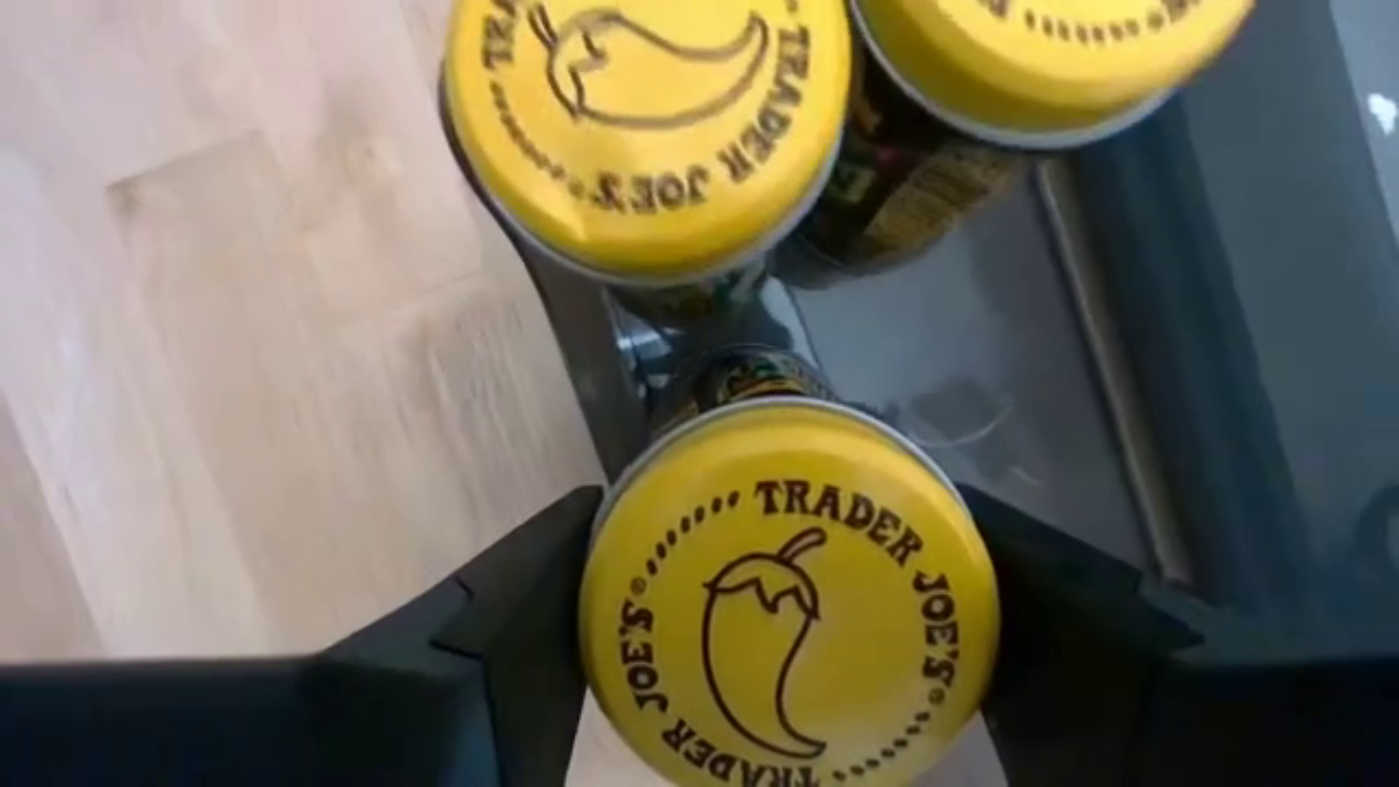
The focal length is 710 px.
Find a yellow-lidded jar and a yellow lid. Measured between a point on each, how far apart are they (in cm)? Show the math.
Yellow-lidded jar: at (1037, 73), depth ~ 7.8 cm
Yellow lid: at (790, 615), depth ~ 7.9 cm
Offset in the image plane ~ 6.6 cm
Depth offset = 7.9 - 7.8 = 0.1 cm
Distance = sqrt(offset in the image plane**2 + depth offset**2) = sqrt(6.6**2 + 0.1**2) = 6.6 cm
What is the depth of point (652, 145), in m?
0.078
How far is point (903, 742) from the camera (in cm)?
8.1
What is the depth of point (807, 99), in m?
0.079
